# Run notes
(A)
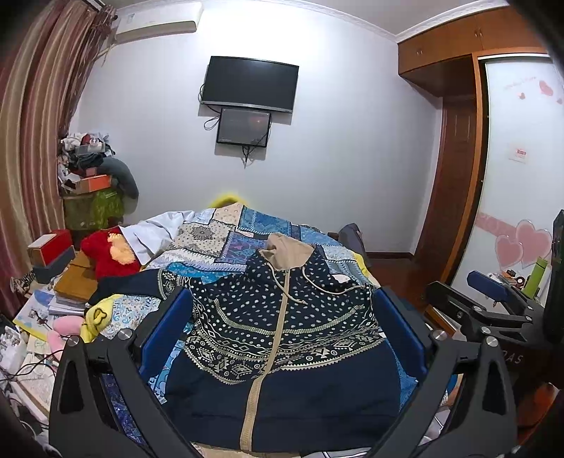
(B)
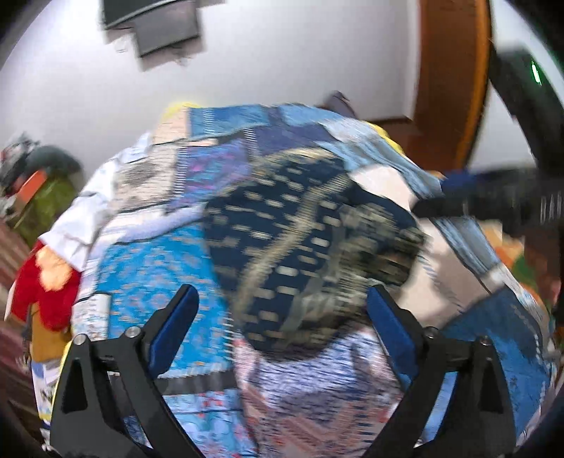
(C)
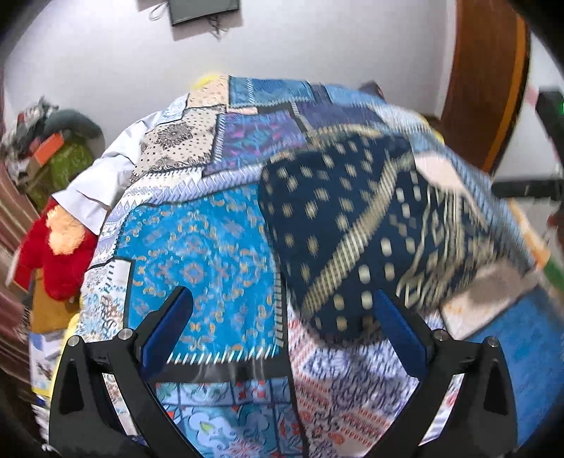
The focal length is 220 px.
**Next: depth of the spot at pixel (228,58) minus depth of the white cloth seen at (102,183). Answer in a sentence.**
The depth gap between the white cloth seen at (102,183) and the farther spot at pixel (228,58) is 62 cm.

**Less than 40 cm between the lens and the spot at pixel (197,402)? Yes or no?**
yes

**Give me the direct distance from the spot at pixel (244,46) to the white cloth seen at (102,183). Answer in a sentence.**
The distance from the spot at pixel (244,46) to the white cloth seen at (102,183) is 118 cm.

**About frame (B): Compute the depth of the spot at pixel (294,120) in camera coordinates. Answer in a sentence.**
From the lens, the spot at pixel (294,120) is about 62 cm away.

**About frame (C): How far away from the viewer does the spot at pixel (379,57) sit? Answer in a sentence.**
The range from the camera to the spot at pixel (379,57) is 115 cm.

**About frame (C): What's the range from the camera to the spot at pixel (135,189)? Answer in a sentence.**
The distance between the lens and the spot at pixel (135,189) is 37 cm.

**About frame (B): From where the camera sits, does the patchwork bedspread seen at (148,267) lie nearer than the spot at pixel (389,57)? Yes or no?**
yes

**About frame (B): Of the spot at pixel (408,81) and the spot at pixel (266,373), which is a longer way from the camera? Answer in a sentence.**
Of the spot at pixel (408,81) and the spot at pixel (266,373), the one farther from the camera is the spot at pixel (408,81).

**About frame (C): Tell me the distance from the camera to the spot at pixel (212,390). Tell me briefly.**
The depth of the spot at pixel (212,390) is 19 cm.

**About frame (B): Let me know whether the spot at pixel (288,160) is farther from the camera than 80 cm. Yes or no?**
no

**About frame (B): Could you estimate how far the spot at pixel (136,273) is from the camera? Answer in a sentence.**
The spot at pixel (136,273) is at a depth of 33 cm.

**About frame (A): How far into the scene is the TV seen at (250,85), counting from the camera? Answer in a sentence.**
From the lens, the TV seen at (250,85) is about 143 cm away.

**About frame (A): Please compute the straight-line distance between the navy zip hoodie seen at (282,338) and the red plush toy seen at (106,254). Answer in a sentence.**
distance from the navy zip hoodie seen at (282,338) to the red plush toy seen at (106,254) is roughly 62 cm

